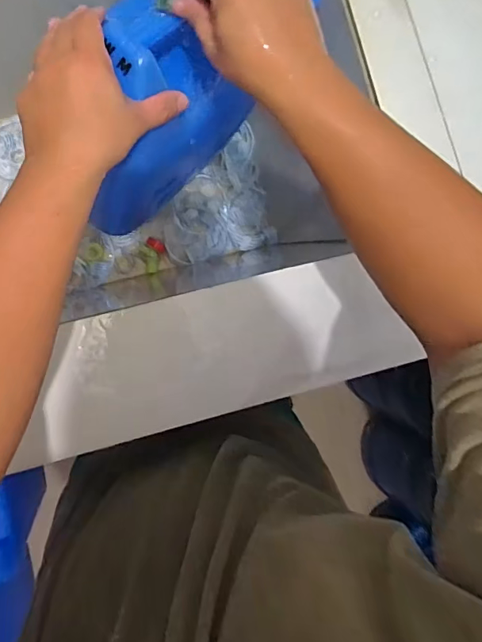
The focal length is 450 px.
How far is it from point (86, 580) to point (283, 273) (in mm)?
312

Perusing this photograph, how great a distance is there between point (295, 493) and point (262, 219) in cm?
58.9

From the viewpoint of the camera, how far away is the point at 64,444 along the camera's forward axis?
459 millimetres

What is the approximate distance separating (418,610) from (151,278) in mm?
676

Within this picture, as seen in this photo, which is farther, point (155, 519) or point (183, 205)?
point (183, 205)

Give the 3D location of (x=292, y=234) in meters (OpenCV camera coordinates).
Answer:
(0.094, -0.183, 0.891)

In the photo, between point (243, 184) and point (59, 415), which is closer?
point (59, 415)

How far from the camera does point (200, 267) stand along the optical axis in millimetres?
865

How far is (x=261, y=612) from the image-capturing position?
11.75 inches

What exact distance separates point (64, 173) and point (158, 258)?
57.1cm

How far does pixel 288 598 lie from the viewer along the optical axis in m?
0.30

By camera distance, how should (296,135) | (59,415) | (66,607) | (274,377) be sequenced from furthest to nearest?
(274,377) → (59,415) → (66,607) → (296,135)

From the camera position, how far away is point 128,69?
0.33 metres

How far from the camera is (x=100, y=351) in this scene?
467 mm

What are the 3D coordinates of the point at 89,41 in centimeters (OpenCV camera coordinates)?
(-11.7, -21.8, 29.3)

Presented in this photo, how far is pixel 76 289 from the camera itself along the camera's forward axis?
0.80 metres

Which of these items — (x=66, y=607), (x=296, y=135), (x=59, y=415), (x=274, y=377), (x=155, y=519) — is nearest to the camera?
(x=296, y=135)

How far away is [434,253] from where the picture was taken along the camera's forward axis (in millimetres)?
304

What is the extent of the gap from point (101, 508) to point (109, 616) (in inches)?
4.02

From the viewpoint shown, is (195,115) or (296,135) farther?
(195,115)

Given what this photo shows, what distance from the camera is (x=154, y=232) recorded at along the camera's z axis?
32.92 inches

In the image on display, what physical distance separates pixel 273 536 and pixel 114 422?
19.4 centimetres

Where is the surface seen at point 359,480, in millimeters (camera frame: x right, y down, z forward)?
(287, 380, 1389)
